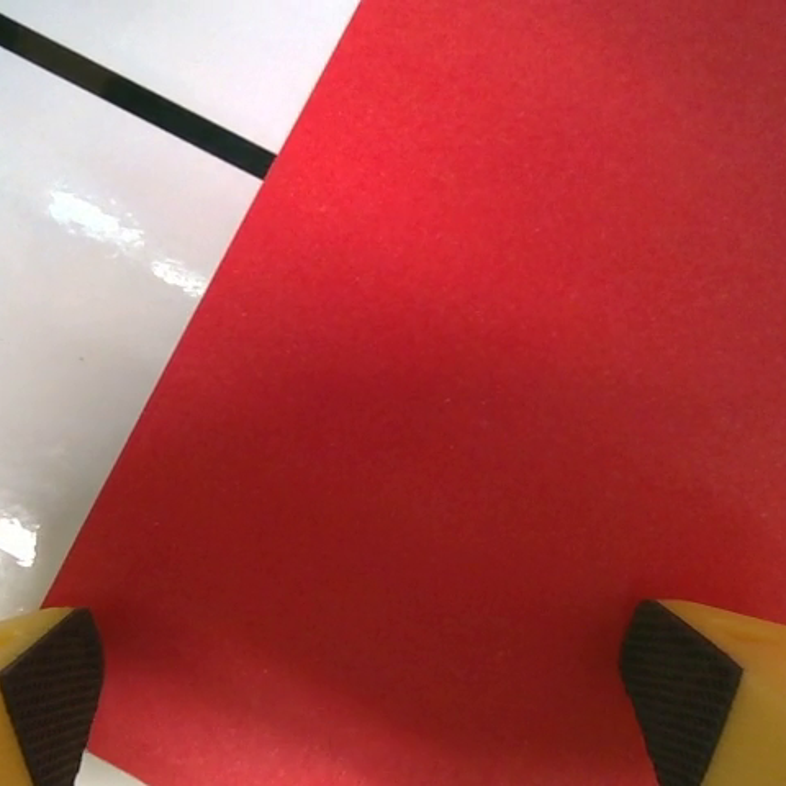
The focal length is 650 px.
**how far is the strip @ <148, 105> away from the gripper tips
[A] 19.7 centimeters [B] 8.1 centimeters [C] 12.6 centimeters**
B

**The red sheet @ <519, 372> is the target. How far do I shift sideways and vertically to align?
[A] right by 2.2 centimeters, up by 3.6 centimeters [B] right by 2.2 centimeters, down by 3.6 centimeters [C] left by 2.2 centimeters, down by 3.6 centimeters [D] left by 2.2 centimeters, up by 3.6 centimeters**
A

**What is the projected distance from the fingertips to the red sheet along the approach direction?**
1.5 centimeters

